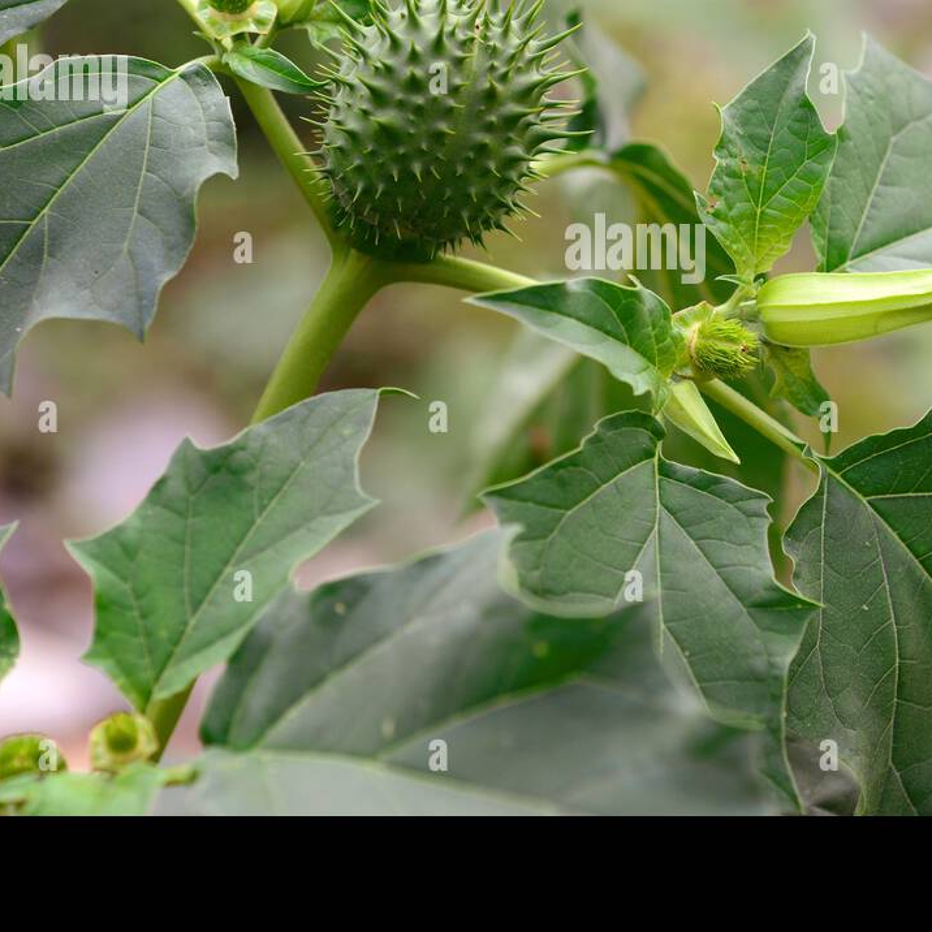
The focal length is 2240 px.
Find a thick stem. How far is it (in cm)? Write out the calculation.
Position in the image: (320, 329)
Endpoints: (260, 421), (366, 257)
Apparent size = √((366 − 260)² + (421 − 257)²) = 195 px
True size ≈ 3.1 cm
Depth = focal length × true size / apparent size = 2240 × 3.1 / 195 = 35.6 cm
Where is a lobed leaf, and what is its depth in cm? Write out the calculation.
Position in the image: (460, 706)
Endpoints: (221, 690), (749, 736)
Apparent size = √((749 − 221)² + (736 − 690)²) = 530 px
True size ≈ 6.8 cm
Depth = focal length × true size / apparent size = 2240 × 6.8 / 530 = 28.7 cm
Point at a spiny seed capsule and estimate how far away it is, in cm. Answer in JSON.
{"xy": [436, 119], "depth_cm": 34.5}
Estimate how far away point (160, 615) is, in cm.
30.9
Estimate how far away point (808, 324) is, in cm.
33.9
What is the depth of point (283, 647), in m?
0.30
